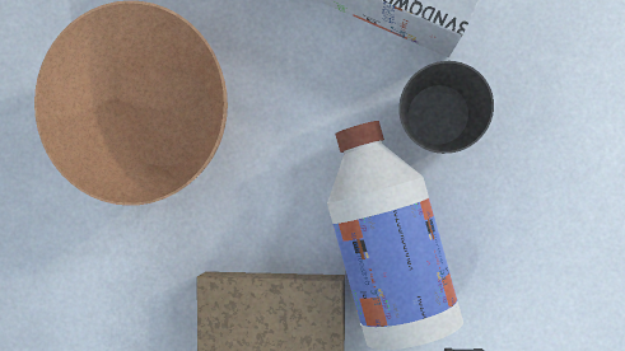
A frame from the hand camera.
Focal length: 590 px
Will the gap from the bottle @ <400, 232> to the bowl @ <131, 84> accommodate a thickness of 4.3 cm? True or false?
True.
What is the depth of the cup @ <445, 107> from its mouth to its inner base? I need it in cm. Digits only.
4.8
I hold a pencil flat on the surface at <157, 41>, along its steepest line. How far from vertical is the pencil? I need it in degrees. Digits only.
26
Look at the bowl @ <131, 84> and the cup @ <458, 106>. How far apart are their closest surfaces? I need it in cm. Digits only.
10.8
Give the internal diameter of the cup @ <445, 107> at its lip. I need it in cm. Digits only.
5.4
